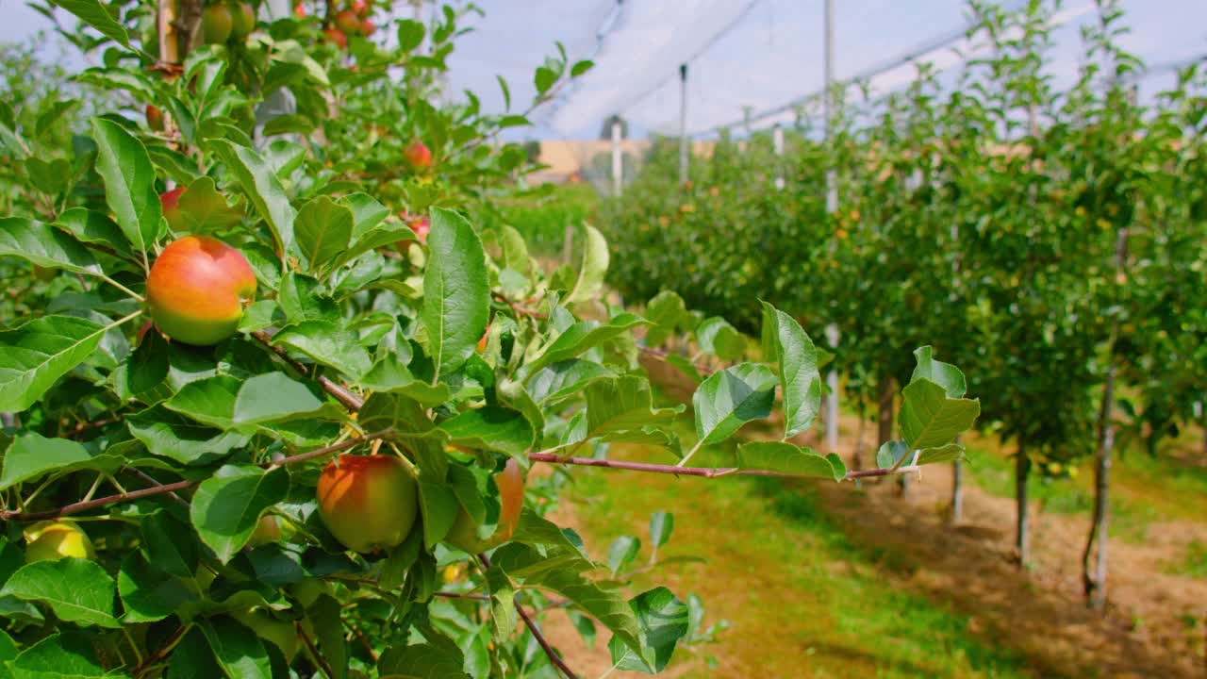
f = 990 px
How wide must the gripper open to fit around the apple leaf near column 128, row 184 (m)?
0.036 meters
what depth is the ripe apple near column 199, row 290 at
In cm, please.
65.4 centimeters
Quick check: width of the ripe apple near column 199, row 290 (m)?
0.072 meters
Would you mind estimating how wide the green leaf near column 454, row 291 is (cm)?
4.0 centimeters
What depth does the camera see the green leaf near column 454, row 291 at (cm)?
60.6 centimeters
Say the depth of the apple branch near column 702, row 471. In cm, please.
64.3 centimeters
